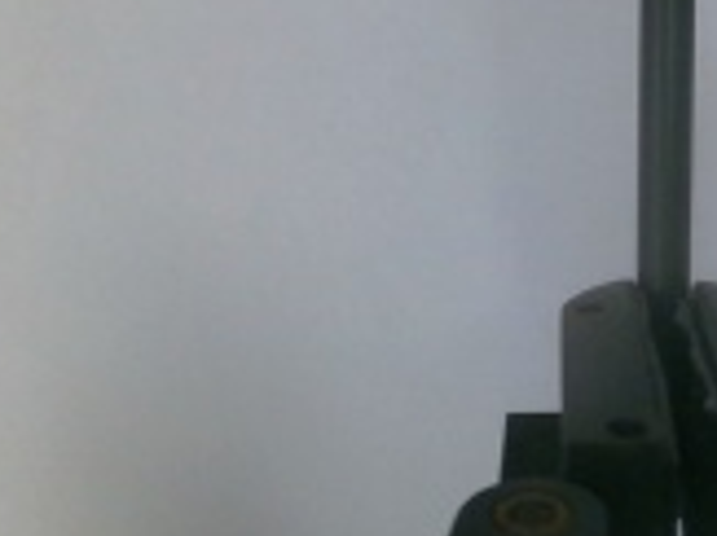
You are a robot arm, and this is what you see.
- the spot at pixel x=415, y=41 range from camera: 18.6 centimeters.
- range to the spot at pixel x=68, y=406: 19.1 centimeters.
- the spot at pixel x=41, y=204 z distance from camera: 20.5 centimeters.
